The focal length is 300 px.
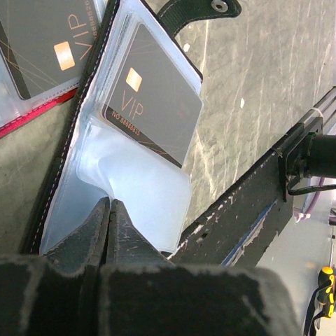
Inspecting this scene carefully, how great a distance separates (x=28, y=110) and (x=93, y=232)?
6.2 centimetres

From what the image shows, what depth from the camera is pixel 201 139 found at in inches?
9.90

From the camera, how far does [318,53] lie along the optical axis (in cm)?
53.0

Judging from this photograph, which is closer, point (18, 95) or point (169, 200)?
point (18, 95)

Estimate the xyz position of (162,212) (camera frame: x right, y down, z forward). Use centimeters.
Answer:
(-0.4, 2.8, 19.0)

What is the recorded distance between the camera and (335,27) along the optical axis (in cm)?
60.3

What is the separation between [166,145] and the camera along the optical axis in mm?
190

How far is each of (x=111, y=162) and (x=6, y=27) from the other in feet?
0.249

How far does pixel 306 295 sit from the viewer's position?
25.85 inches

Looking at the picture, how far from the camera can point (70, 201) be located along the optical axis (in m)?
0.140

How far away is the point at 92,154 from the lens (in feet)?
0.472

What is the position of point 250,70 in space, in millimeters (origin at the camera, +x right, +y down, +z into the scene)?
(80, -97, 315)

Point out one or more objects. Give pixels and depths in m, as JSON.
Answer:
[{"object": "dark card", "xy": [152, 98], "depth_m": 0.171}]

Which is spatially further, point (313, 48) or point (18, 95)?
point (313, 48)

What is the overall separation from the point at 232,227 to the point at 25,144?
239 millimetres

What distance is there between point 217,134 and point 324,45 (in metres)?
0.401

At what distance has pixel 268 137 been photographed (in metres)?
0.378

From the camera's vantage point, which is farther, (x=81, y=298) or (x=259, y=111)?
(x=259, y=111)
